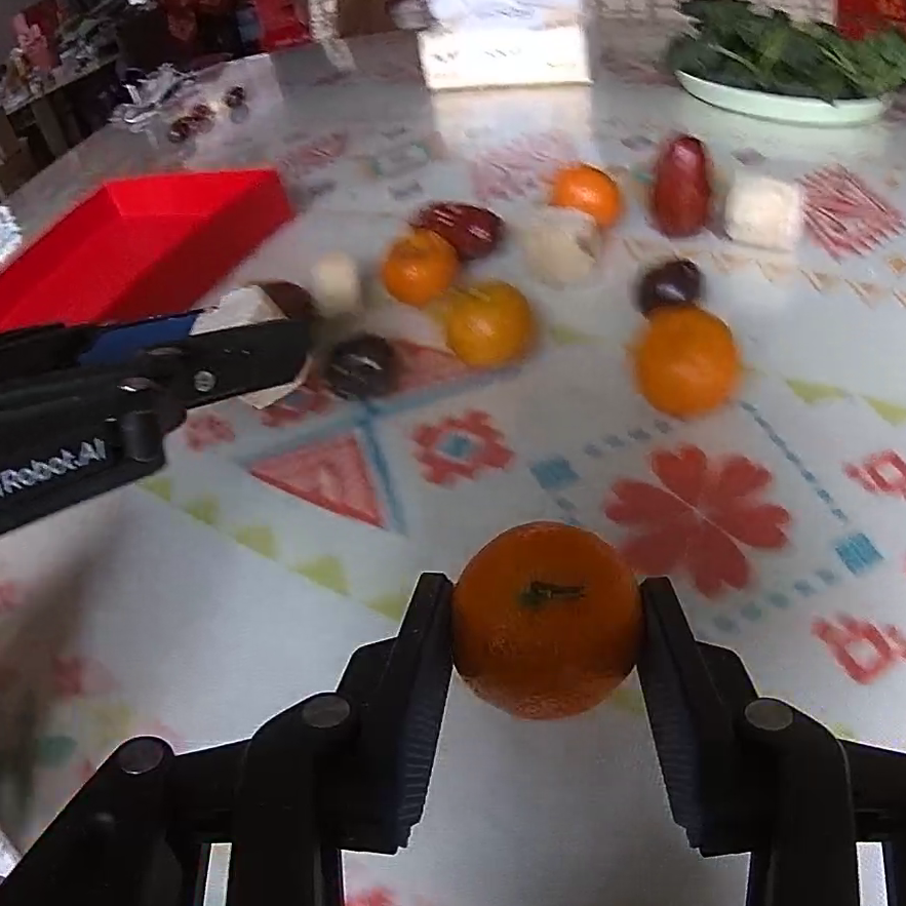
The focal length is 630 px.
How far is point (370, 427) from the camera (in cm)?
22.2
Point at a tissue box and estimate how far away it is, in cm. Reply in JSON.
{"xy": [505, 56], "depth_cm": 44.5}
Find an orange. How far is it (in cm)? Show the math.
Position in the image: (545, 607)
Edge pixels: (453, 620), (641, 620)
Span in the image = 641 - 453 = 188 px
Real span: about 3.3 cm
Distance from the camera = focal length * real span / span in the image = 630 * 3.3 / 188 = 11.1 cm
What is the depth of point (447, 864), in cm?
12.4
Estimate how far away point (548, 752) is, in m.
0.141
